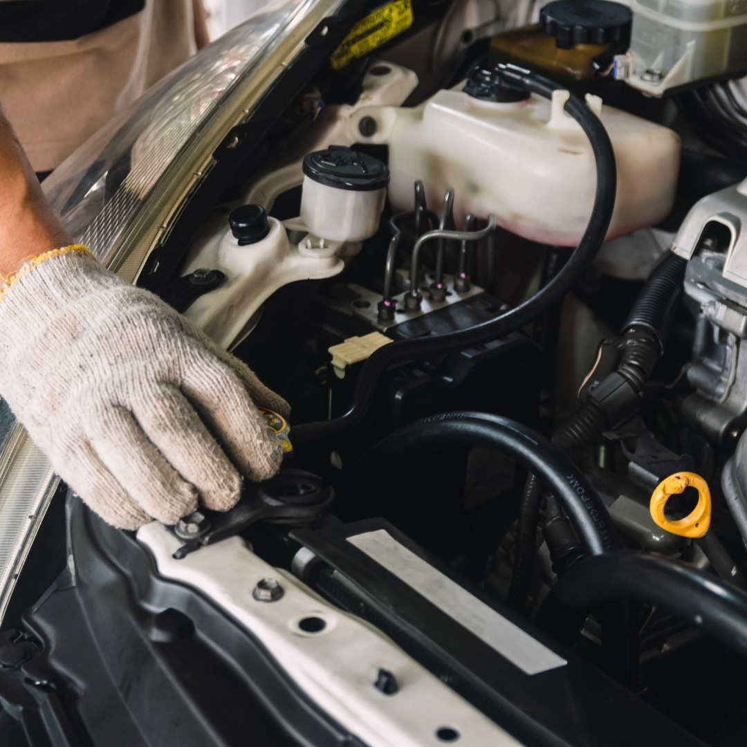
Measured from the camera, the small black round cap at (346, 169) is 946 millimeters away.
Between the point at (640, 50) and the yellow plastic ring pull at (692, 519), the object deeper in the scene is the point at (640, 50).
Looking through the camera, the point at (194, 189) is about 944 millimeters away.
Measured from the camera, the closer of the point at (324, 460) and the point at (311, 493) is the point at (311, 493).
